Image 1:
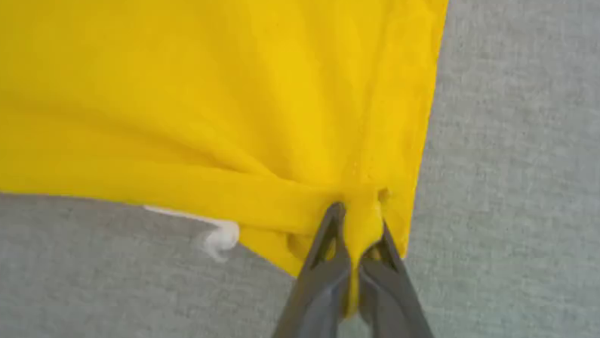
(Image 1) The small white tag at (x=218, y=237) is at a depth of 11.5cm.
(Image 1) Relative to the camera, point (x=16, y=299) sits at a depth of 12.3cm.
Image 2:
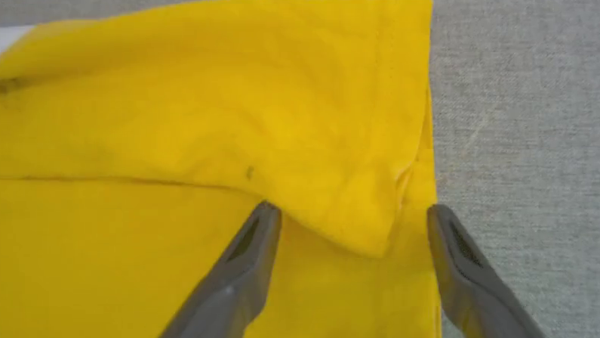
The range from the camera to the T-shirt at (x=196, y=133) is 13.5cm.
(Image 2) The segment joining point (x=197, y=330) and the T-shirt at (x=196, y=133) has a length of 8.0cm.
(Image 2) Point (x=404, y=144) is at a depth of 12.0cm.
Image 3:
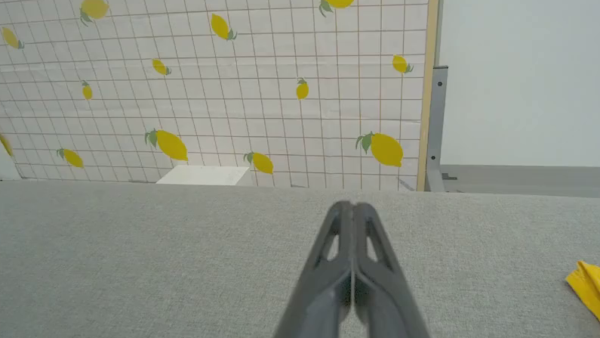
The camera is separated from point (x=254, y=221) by 39.6cm.
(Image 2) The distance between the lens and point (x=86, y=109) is 14.9cm.
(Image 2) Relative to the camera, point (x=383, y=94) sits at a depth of 12.5cm.
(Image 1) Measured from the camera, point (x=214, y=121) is 12.1cm away.
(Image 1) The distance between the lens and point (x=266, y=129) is 11.7cm.
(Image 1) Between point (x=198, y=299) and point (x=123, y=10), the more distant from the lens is point (x=123, y=10).
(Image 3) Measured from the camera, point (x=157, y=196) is 48.1cm away.
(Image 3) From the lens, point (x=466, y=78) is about 95.9cm away.
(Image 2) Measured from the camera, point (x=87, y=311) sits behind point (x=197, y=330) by 6.5cm.
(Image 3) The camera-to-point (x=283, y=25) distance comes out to 86.1cm.
